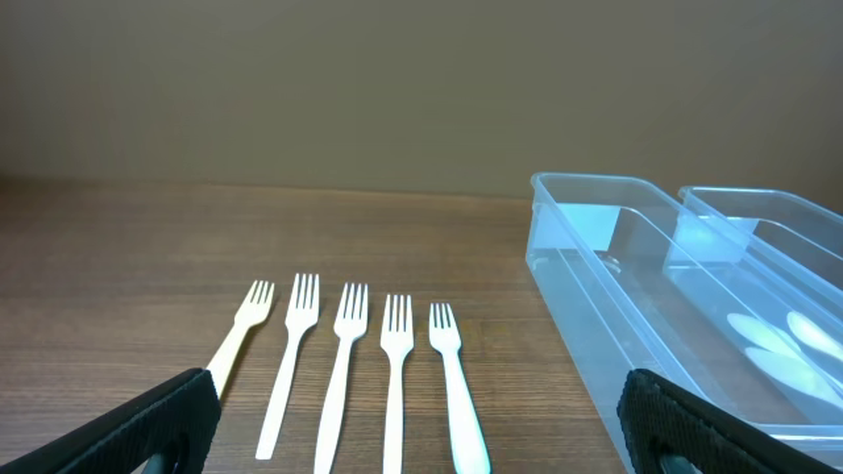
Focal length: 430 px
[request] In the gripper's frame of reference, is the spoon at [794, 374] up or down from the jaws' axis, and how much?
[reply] Move the gripper 17.6 centimeters down.
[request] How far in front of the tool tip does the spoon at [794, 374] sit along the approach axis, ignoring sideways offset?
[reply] 18.8 centimeters forward.
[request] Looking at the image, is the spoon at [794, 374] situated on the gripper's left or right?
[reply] Should be right.
